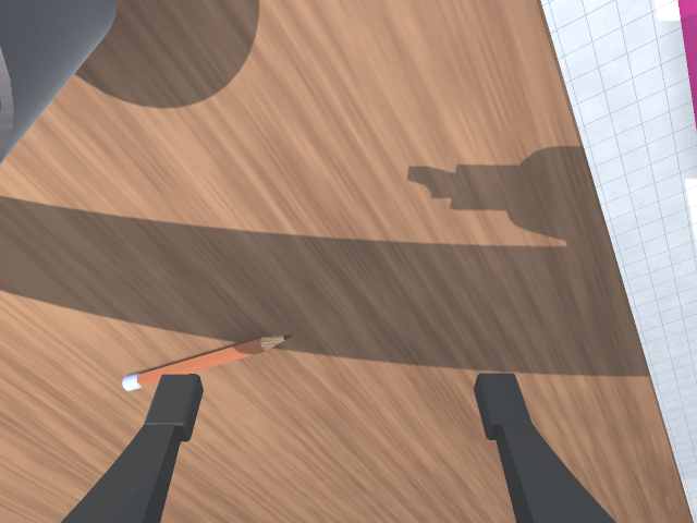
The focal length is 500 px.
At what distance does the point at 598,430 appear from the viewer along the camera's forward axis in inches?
15.26

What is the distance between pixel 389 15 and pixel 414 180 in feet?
0.26

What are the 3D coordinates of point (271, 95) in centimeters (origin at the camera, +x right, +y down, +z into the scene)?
(-3.6, -7.7, 23.1)

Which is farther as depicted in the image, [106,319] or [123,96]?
[106,319]

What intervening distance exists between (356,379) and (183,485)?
213 millimetres

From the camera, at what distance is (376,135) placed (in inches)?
9.54

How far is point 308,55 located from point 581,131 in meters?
0.89

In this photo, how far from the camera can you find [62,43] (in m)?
0.15

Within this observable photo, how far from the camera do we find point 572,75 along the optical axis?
89.4cm

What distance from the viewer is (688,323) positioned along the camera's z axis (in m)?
1.26

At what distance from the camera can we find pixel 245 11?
0.687ft

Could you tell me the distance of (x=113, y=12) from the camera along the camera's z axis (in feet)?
0.68

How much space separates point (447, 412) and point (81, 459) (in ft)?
1.01

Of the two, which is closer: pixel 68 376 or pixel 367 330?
pixel 367 330

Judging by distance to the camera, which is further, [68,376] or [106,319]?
[68,376]

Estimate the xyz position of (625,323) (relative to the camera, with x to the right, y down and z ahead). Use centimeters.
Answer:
(17.6, 3.9, 31.7)

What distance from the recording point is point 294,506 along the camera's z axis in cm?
46.6
